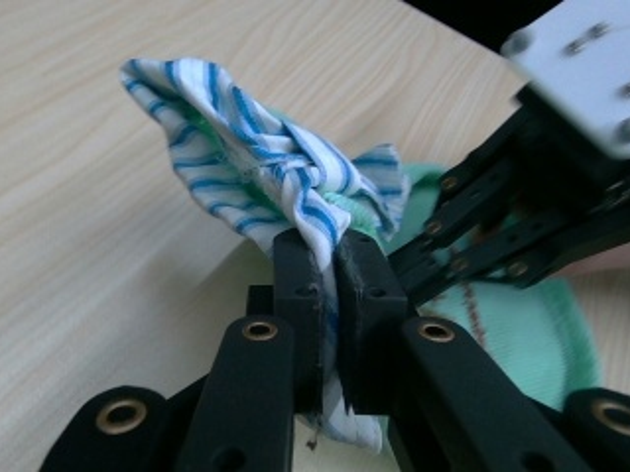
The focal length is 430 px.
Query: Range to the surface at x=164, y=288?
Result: 7.7 inches
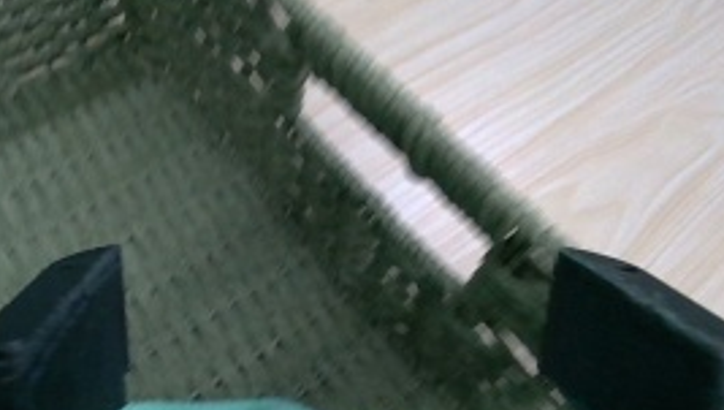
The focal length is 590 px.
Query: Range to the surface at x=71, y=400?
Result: 2.8 inches
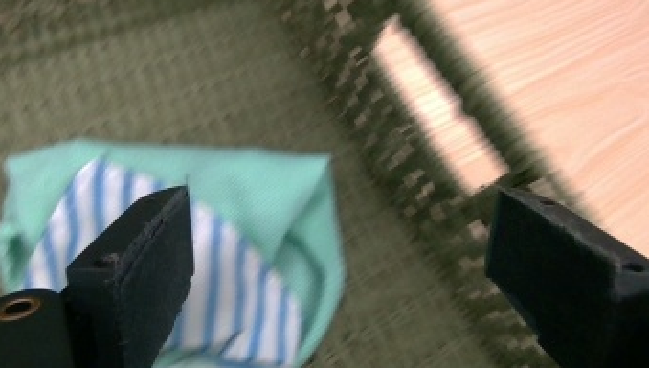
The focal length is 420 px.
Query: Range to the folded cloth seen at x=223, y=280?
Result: 8.0 inches
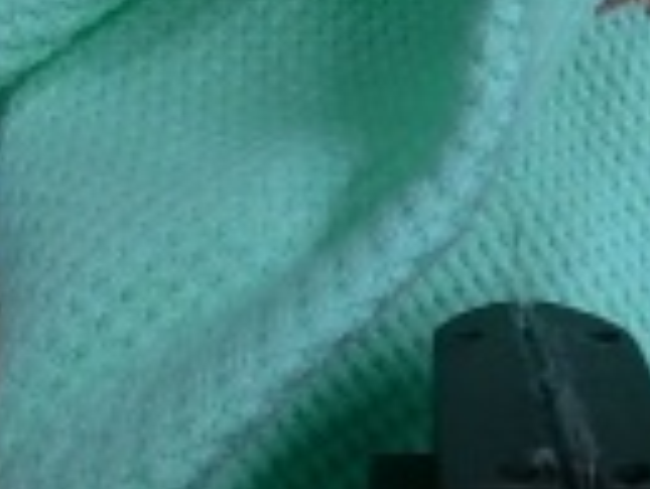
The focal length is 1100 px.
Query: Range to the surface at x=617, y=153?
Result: 5.0 inches
